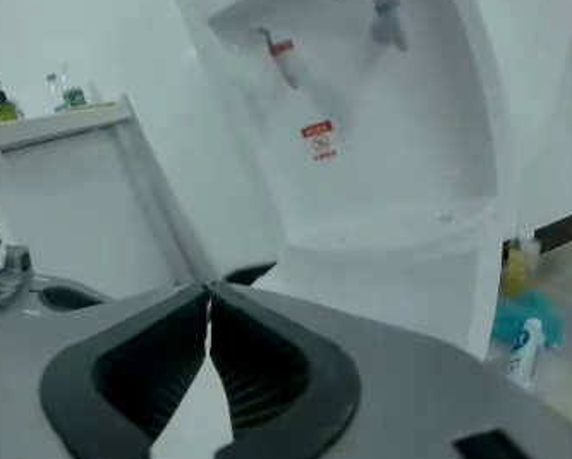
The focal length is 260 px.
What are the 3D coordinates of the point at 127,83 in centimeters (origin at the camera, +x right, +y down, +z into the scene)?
(-44.3, -40.7, 56.5)

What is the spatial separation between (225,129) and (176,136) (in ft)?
0.510

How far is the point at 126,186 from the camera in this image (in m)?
0.659

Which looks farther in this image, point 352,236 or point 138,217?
point 138,217

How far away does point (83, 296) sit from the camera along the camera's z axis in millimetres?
210

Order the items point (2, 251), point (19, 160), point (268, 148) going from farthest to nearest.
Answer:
point (19, 160)
point (268, 148)
point (2, 251)

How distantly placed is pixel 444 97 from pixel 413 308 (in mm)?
334

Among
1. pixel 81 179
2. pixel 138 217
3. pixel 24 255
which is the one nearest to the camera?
pixel 24 255

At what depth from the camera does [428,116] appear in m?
0.265

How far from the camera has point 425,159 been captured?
0.290 m

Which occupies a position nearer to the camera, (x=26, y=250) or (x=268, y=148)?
(x=26, y=250)

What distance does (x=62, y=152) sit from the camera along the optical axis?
0.451 metres

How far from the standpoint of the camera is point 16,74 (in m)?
0.578

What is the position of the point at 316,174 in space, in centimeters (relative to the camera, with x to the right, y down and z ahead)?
(3.9, -6.5, 31.8)

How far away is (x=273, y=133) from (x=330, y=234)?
0.141m

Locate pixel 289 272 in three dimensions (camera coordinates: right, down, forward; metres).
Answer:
(0.005, 0.057, 0.362)

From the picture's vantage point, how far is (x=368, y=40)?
232mm

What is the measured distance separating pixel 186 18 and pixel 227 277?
28.23 inches

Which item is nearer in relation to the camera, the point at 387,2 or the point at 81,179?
the point at 387,2

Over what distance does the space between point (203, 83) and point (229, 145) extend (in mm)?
174

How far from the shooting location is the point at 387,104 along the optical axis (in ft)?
0.870

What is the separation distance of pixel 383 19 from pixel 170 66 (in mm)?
551

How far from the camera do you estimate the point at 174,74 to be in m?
0.543
